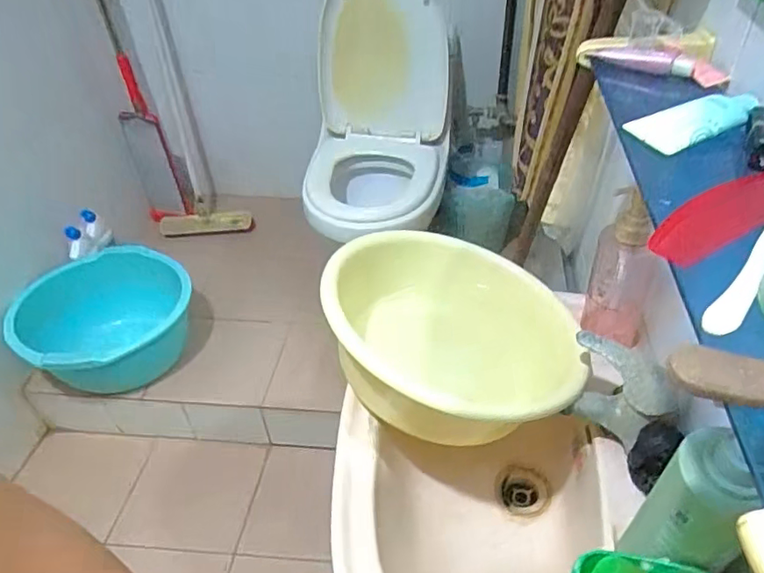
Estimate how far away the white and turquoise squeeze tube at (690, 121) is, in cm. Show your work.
Opposite edges: (639, 141), (758, 100)
Real size ≈ 10.1 cm
Apparent size = √((758 − 639)² + (141 − 100)²) = 126 px
Focal length ≈ 570 px
Distance from the camera = focal length × real size ÷ apparent size = 570 × 10.1 ÷ 126 = 45.7 cm
